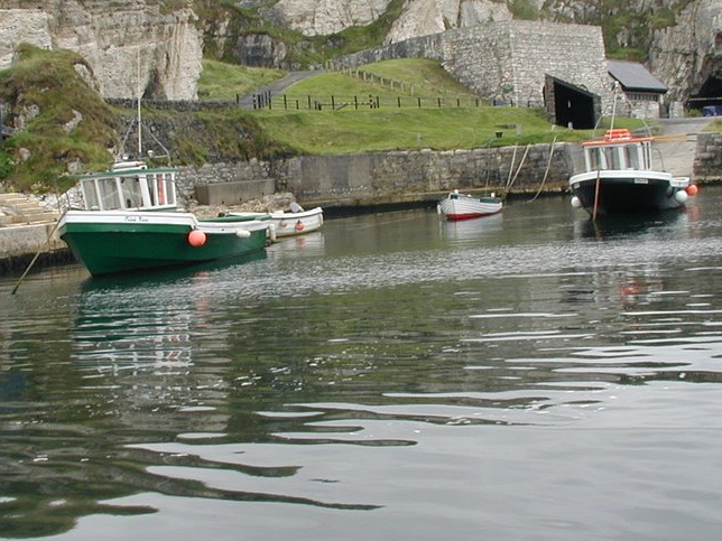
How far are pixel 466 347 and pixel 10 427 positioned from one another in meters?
5.02

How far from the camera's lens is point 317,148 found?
5350 cm

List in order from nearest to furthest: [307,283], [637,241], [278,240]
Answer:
[307,283], [637,241], [278,240]

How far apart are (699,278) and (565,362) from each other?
7500 mm

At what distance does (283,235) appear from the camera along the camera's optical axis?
39124mm

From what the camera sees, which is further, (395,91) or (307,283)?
(395,91)

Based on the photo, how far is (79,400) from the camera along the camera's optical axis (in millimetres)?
9936

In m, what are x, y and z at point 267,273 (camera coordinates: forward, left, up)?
(24.40, 2.24, -0.08)

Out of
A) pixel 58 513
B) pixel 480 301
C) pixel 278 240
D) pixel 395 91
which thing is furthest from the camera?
pixel 395 91

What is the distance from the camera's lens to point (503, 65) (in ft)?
220

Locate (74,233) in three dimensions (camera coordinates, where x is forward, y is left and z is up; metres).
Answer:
(26.46, 7.43, 0.96)

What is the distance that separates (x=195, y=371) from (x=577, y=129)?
2123 inches

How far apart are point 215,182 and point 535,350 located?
38346mm

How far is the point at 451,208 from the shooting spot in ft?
134

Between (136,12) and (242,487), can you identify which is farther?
(136,12)

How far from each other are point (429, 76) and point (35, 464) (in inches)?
2545

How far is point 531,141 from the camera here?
54.4 m

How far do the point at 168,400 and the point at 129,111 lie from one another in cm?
3790

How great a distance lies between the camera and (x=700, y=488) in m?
6.00

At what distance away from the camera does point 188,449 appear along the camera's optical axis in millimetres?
7634

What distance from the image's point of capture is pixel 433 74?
7049 centimetres

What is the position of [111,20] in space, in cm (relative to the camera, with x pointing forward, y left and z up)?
(4989, 1223, 1226)

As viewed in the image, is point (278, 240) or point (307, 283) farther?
point (278, 240)
